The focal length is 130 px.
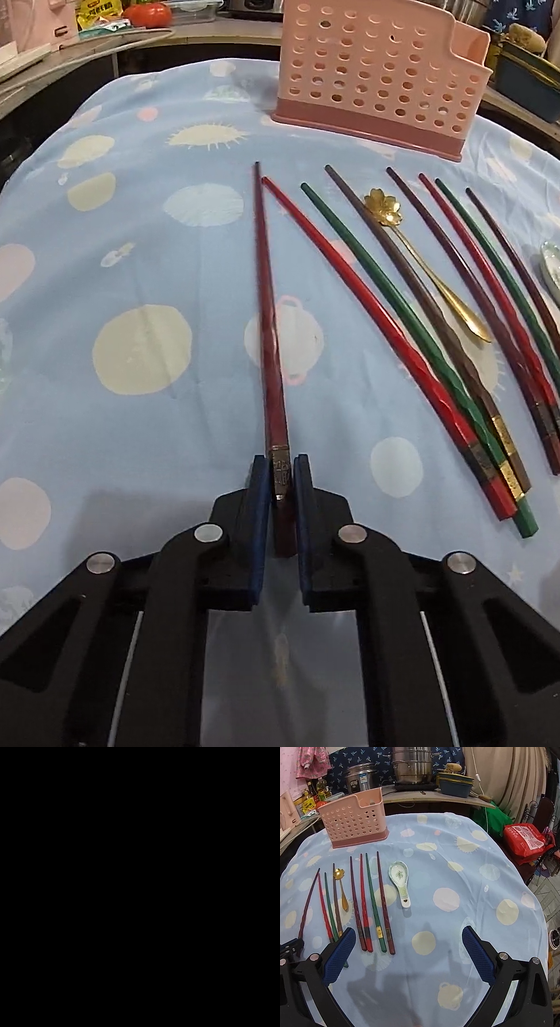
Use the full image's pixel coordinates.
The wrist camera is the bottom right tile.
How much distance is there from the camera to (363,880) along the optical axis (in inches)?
10.02

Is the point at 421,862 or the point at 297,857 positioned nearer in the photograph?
the point at 421,862

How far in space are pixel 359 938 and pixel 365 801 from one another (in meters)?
0.355

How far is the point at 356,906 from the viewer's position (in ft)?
0.704

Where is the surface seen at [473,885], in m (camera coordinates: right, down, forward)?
(0.099, -0.004, 0.233)

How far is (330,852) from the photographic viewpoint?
1.096 ft

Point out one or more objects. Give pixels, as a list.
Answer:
- red bag (526, 840)
- bottles (306, 803)

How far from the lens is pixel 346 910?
0.212 meters

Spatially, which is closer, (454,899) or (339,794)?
(454,899)

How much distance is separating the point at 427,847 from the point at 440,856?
0.048 metres

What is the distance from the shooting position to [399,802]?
65.0 centimetres

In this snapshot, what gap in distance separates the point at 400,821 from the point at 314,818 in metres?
0.557

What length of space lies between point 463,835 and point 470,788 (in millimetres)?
523

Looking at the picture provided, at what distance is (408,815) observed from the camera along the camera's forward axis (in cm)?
39.9

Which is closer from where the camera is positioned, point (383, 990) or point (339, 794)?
point (383, 990)

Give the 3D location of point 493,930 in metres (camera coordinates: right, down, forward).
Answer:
(0.122, 0.069, 0.185)

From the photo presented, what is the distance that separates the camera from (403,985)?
140mm

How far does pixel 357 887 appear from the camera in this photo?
0.803ft
